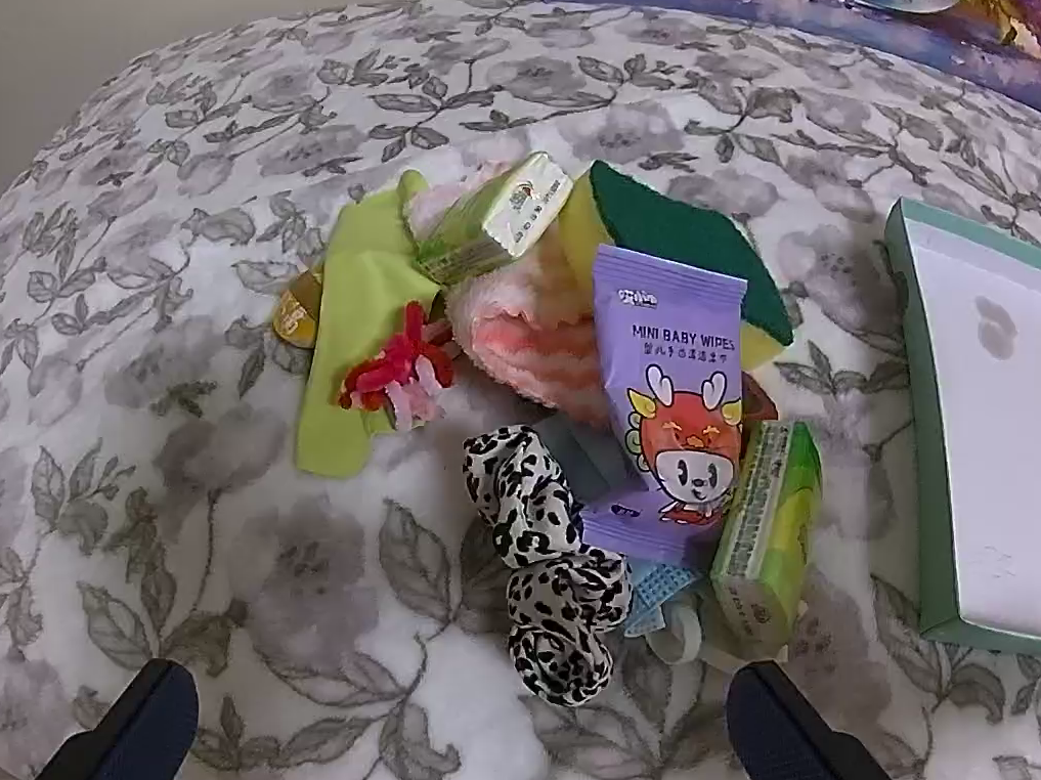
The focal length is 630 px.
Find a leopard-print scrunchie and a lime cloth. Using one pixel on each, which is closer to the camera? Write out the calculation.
Leopard-print scrunchie: at (565, 593), depth ~ 18.1 cm
Lime cloth: at (372, 273), depth ~ 27.9 cm
Depths: 18.1 < 27.9
Answer: leopard-print scrunchie
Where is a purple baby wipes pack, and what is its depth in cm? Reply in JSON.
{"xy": [667, 319], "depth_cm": 18.4}
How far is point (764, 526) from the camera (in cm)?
17.6
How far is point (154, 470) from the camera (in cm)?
27.8
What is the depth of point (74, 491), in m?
0.281
